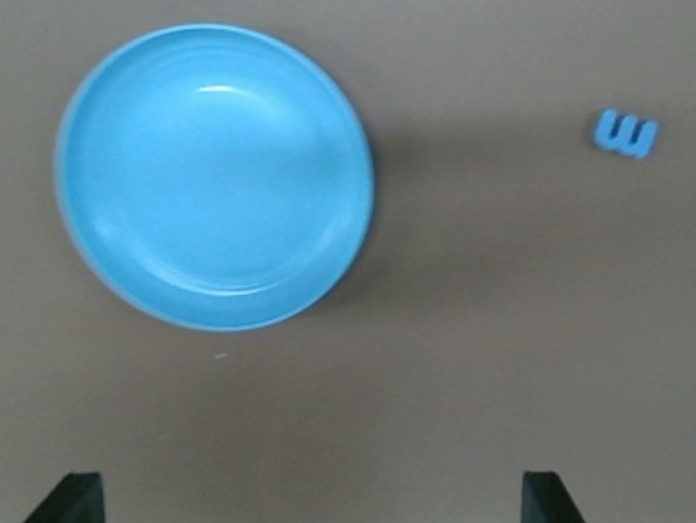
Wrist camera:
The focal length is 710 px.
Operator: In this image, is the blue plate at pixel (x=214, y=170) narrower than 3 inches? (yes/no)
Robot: no
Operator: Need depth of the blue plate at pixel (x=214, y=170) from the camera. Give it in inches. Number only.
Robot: 18.1
